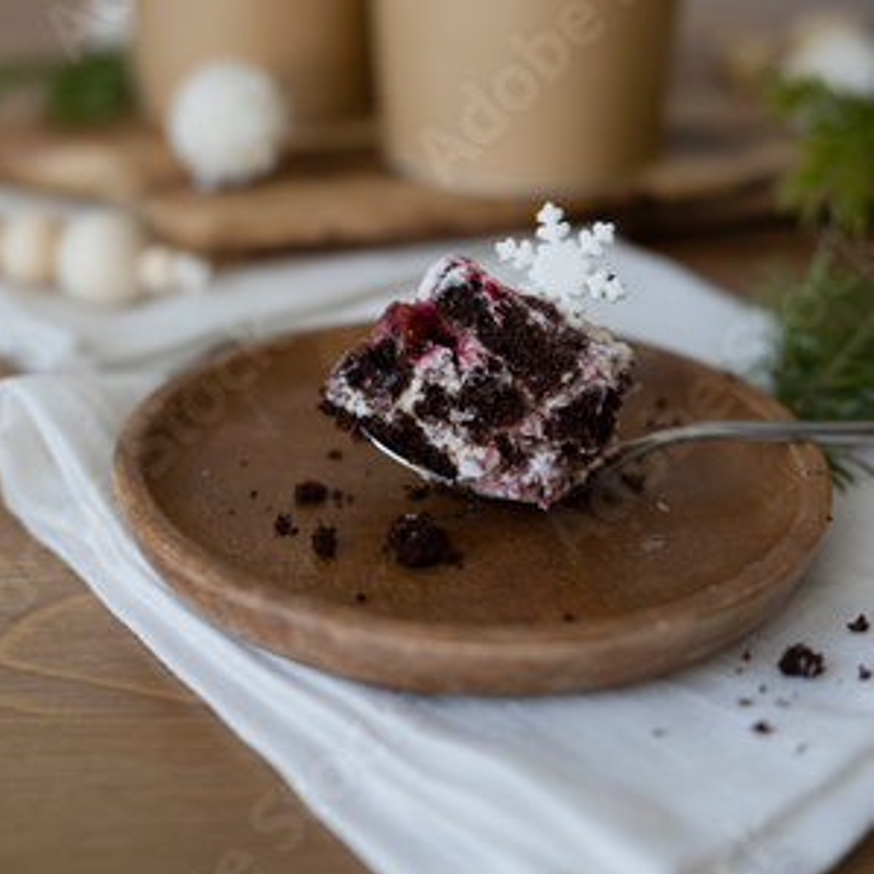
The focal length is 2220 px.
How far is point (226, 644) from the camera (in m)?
0.490
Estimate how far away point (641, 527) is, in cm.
51.7
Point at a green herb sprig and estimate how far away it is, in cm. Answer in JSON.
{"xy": [59, 86], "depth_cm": 80.2}
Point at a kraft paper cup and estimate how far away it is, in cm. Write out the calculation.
Location: (521, 54)
Opposite edges: (375, 57), (667, 54)
Span in the image = √((667 - 375)² + (57 - 54)²) = 292 px
Actual span ≈ 9.3 cm
Depth = focal length · actual span / span in the image = 2220 · 9.3 / 292 = 70.7 cm
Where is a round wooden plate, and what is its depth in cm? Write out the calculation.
Location: (513, 559)
Opposite edges: (121, 501), (805, 565)
Span in the image = √((805 - 121)² + (565 - 501)²) = 687 px
Actual span ≈ 15.6 cm
Depth = focal length · actual span / span in the image = 2220 · 15.6 / 687 = 50.4 cm
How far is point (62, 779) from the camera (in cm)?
46.5
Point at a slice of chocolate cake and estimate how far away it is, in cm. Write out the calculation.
Location: (486, 387)
Opposite edges: (343, 358), (615, 416)
Span in the image = √((615 - 343)² + (416 - 358)²) = 278 px
Actual span ≈ 6.5 cm
Depth = focal length · actual span / span in the image = 2220 · 6.5 / 278 = 51.9 cm
